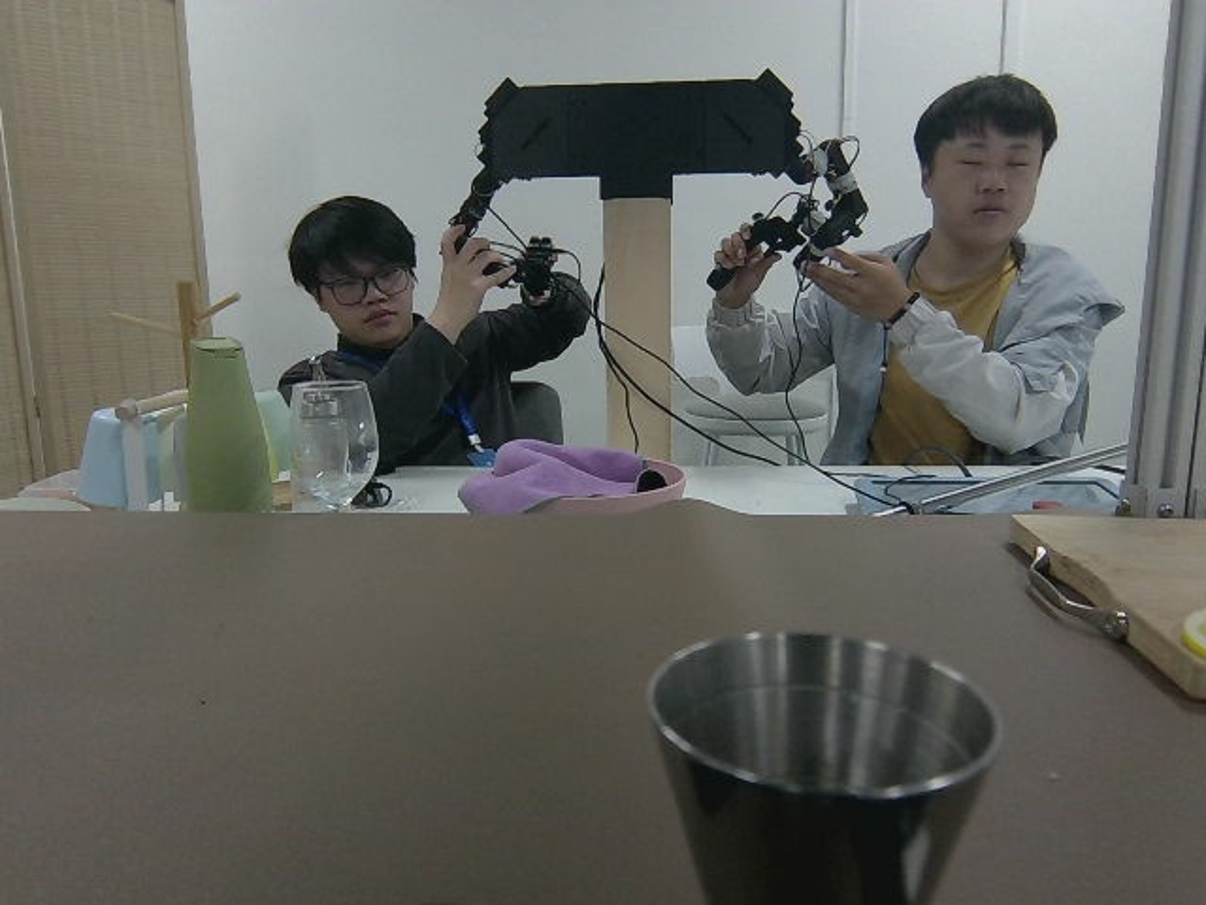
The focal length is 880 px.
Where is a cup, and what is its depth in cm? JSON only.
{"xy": [826, 758], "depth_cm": 13.8}
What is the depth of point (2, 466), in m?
1.75
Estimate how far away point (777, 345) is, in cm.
150.9
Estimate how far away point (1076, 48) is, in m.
2.29
